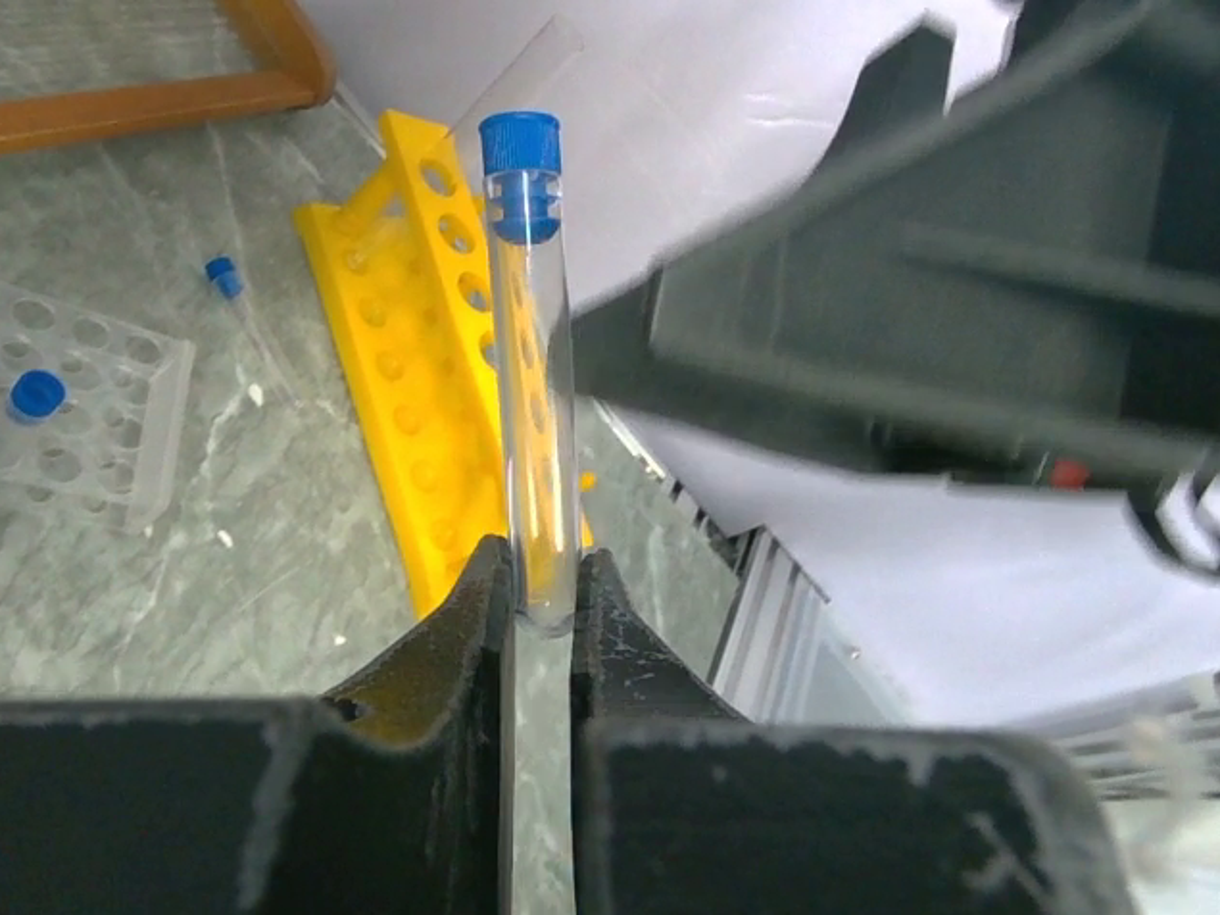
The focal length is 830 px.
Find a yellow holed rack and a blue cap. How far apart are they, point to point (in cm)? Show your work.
Yellow holed rack: at (387, 341), depth ≈ 44.7 cm
Blue cap: at (517, 133), depth ≈ 12.5 cm
Offset in the image plane ≈ 10.0 cm
Depth offset = 44.7 − 12.5 = 32.2 cm
Total distance = √(offset in the image plane² + depth offset²) = √(10.0² + 32.2²) = 33.7 cm
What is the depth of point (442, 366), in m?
0.447
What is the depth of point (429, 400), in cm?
44.4
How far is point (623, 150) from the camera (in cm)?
52.4
